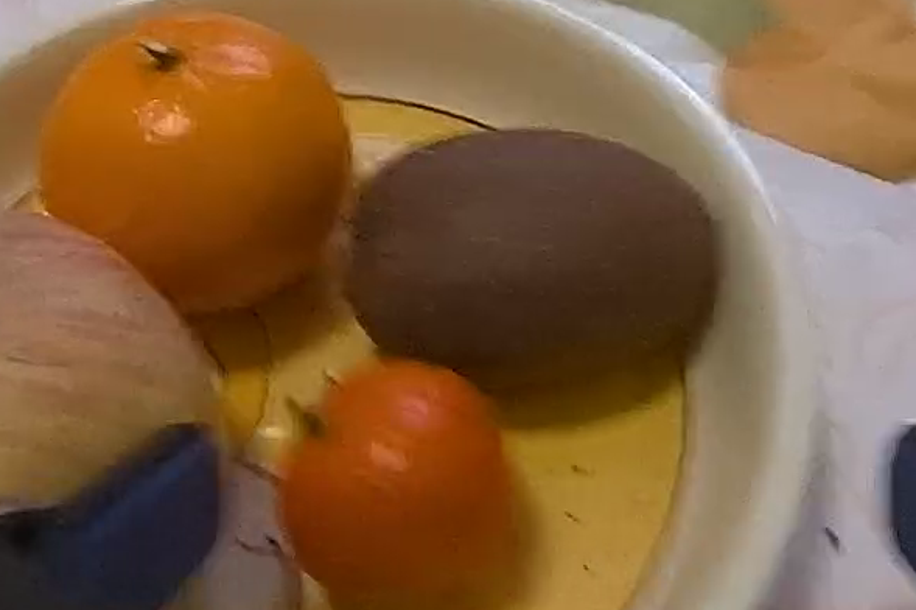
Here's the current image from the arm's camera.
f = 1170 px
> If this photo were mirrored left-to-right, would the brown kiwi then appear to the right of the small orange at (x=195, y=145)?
no
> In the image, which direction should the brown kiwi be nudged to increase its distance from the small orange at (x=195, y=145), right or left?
right
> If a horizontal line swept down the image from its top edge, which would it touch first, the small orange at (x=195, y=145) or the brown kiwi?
the small orange
